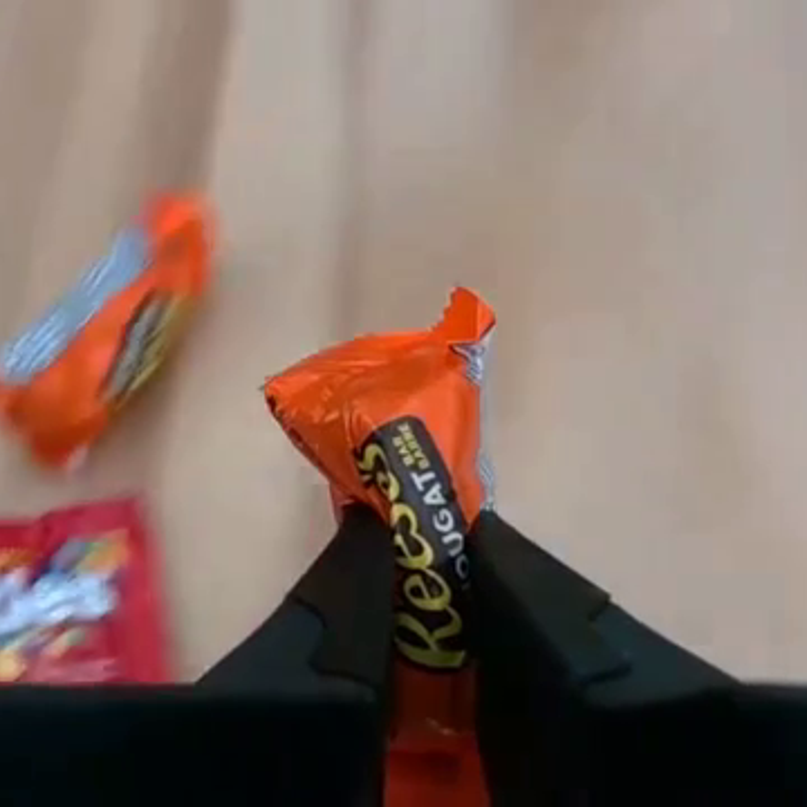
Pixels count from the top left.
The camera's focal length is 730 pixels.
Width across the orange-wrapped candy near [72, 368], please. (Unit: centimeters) I'd put it at 2.8cm.
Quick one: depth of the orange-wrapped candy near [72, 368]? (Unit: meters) I'd say 0.171m.
